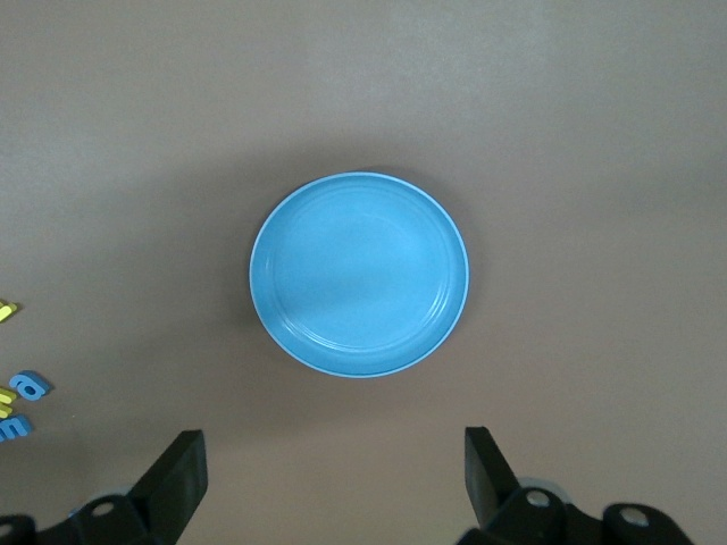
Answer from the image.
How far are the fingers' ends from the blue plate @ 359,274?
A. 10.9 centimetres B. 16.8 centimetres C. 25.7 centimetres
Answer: C.
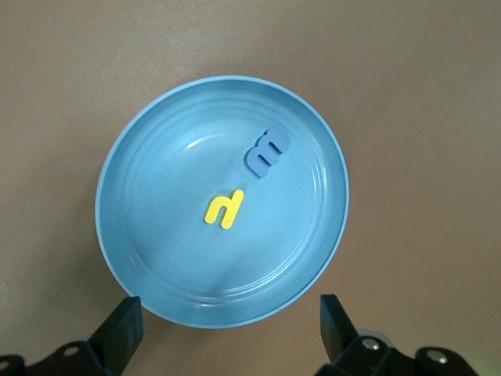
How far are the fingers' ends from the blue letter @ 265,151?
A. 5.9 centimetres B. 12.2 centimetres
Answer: B.
